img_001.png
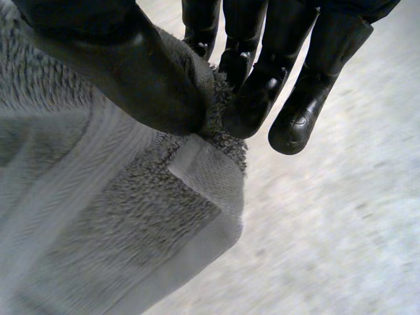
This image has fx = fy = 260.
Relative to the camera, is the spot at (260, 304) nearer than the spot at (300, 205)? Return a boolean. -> true
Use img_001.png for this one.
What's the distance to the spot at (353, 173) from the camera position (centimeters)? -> 61.7 cm
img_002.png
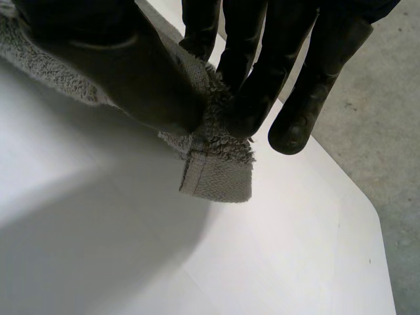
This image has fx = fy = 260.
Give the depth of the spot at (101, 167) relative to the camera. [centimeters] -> 19.0 cm
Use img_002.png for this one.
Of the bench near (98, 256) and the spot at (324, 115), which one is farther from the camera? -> the spot at (324, 115)
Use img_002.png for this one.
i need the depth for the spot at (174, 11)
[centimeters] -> 54.3 cm
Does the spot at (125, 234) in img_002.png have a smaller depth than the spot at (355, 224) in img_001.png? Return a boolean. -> true
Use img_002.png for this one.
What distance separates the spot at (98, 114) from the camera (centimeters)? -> 22.0 cm
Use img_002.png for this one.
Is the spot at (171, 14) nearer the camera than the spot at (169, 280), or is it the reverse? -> the spot at (169, 280)
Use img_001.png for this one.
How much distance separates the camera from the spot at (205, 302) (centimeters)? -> 46.8 cm
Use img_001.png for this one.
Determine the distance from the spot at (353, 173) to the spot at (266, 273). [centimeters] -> 32.2 cm
